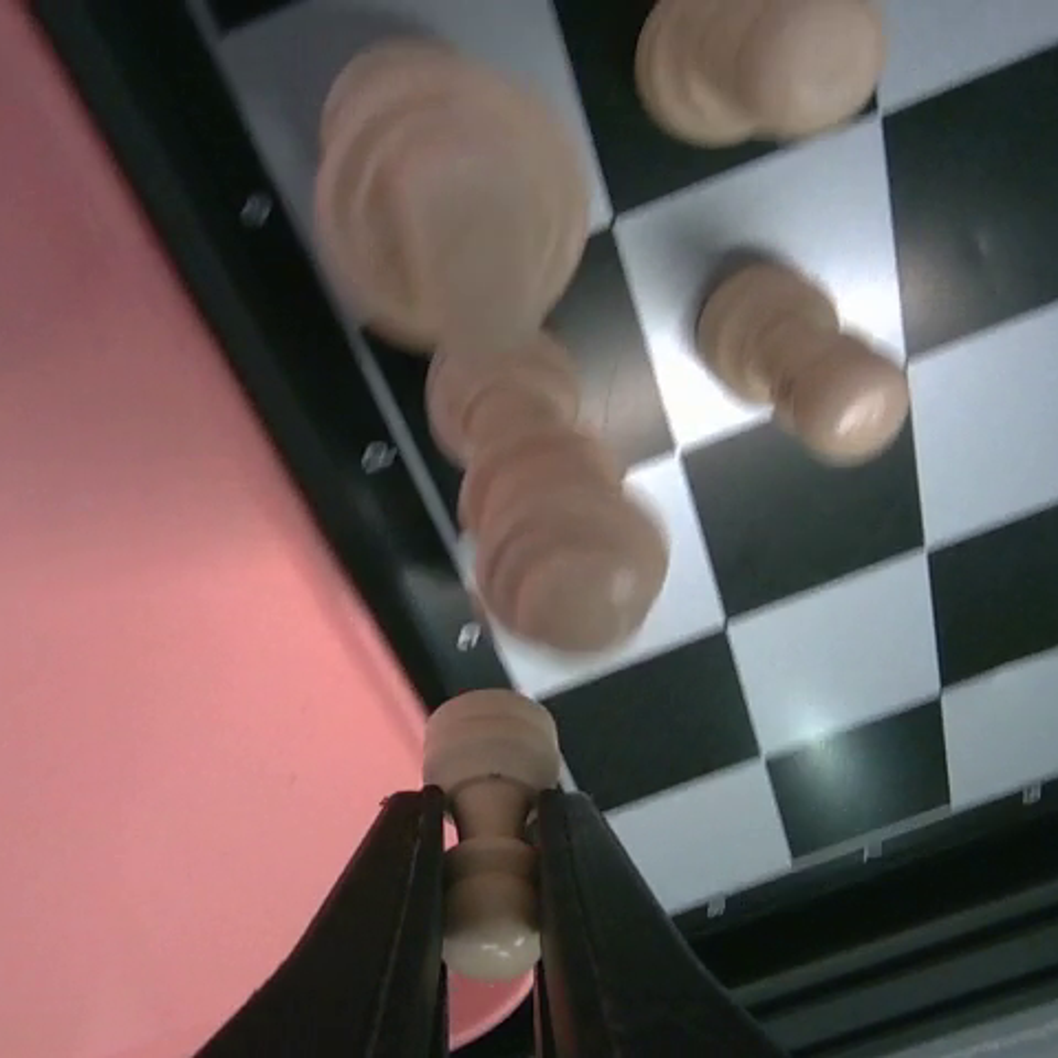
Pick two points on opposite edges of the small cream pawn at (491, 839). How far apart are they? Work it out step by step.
Physical size ≈ 3.0 cm
Edge pixels: (491, 691), (491, 979)
Size in pixels = 979 − 691 = 288 px
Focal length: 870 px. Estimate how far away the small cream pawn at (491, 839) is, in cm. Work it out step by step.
Depth = focal length × physical size / size in pixels = 870 × 3.0 / 288 = 9.1 cm
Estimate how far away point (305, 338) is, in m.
0.100
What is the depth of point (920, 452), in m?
0.119
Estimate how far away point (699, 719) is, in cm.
14.1
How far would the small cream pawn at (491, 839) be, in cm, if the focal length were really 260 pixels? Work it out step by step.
Depth = focal length × physical size / size in pixels = 260 × 3.0 / 288 = 2.7 cm
